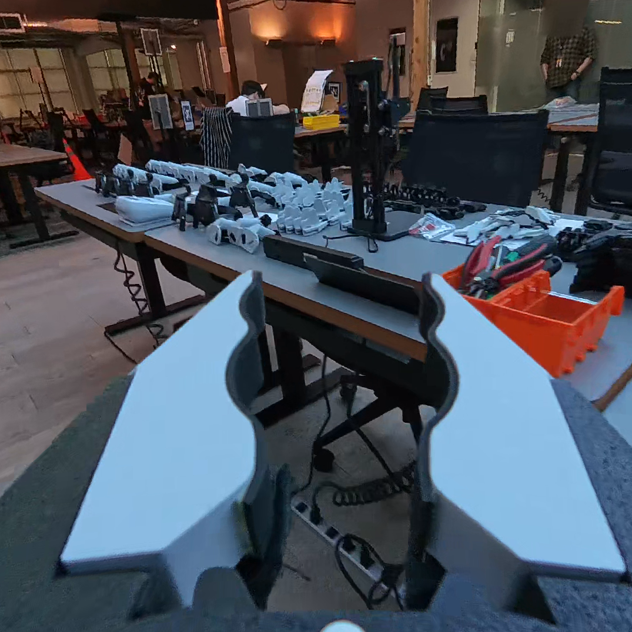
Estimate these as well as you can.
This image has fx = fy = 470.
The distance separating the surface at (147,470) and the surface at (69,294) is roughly 3.44m.
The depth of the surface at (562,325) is 0.51m.
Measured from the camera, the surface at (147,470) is 0.07m away.
